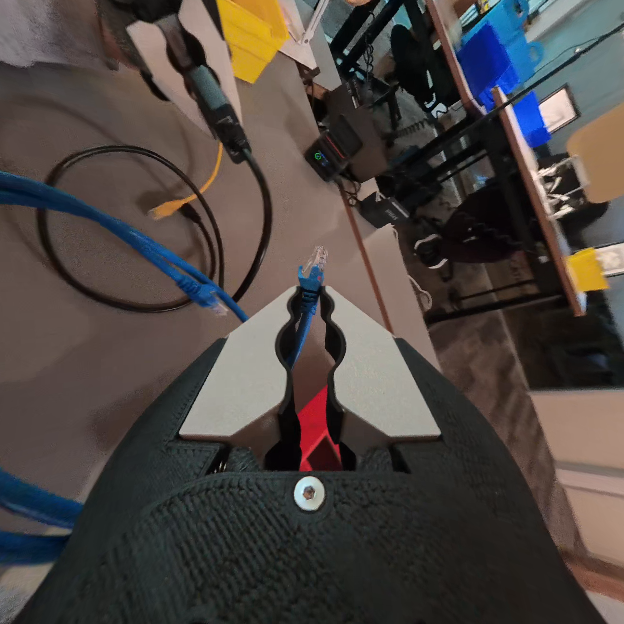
Q: Estimate how far from the lens pixel (527, 553) is.
A: approx. 5 cm
Q: distance camera pixel (392, 337)
A: approx. 10 cm
Q: What's the camera depth reading for pixel (250, 200)?
A: approx. 43 cm
Q: I'm trying to tell which is farther from the camera, pixel (52, 445) or pixel (329, 417).
A: pixel (52, 445)
Q: What's the depth to pixel (604, 429)?
A: approx. 295 cm
Q: What's the camera depth reading for pixel (210, 261)?
A: approx. 36 cm
